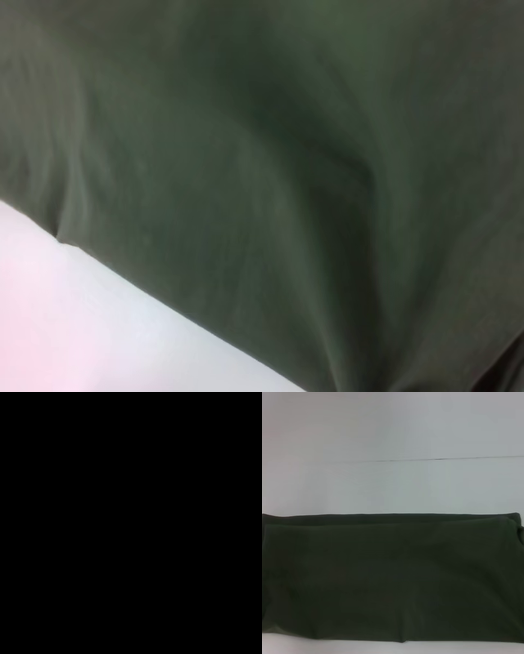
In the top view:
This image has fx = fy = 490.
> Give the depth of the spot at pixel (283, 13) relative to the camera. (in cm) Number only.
22.3
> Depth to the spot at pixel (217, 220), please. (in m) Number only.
0.243
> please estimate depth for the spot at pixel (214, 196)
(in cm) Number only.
24.3
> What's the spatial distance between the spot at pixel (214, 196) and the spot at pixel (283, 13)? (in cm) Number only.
9.0
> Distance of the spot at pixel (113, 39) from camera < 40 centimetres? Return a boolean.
true
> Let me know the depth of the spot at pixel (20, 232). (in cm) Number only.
31.2
